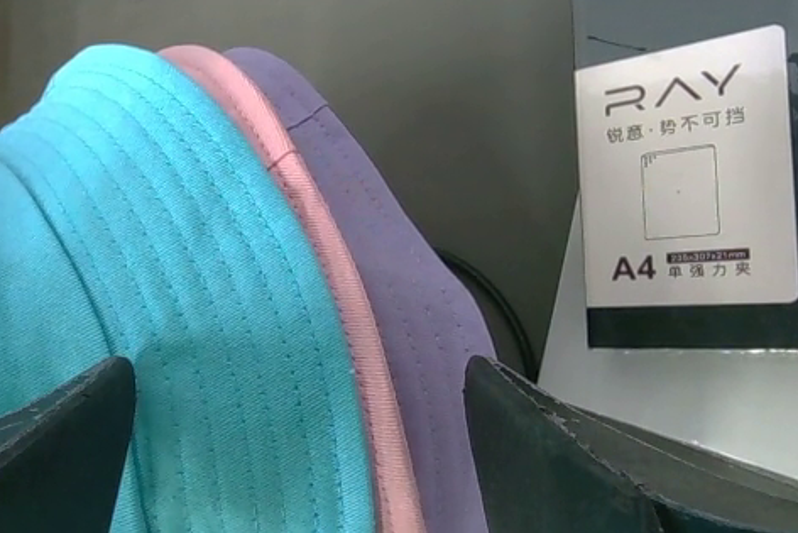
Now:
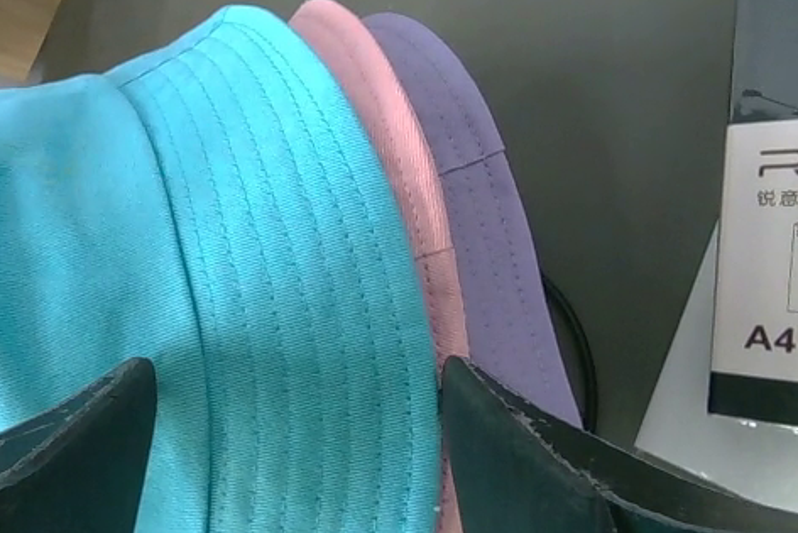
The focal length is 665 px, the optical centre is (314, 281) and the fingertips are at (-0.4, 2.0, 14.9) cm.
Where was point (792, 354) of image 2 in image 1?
[653, 280]
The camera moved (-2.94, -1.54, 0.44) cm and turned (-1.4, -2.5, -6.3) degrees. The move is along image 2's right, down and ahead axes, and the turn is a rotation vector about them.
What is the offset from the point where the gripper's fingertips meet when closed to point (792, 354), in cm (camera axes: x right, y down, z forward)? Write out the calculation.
Match in image 1: (653, 280)
Lens distortion: small
Without the rotation = (653, 280) rotated by (1.4, 2.5, 6.3) degrees = (689, 303)
Shift in x = 689 - 792 = -103 px
Pixels from centre = 689 - 314 = 375 px
Depth = (focal length · move right - pixels from centre · move ahead) / shift = (665 · (-2.94) - 375 · 0.44) / (-103) = (-1955.1 - 165) / (-103) = -2120.1 / (-103) = 20.6 cm
Right of the camera ≈ 15.0 cm
Down from the camera ≈ 2.3 cm
Offset = (right, down, depth) - fingertips = (15.0, 2.3, 20.6) - (-0.4, 2.0, 14.9) = (15.4, 0.3, 5.7) cm
Between the fingers? no
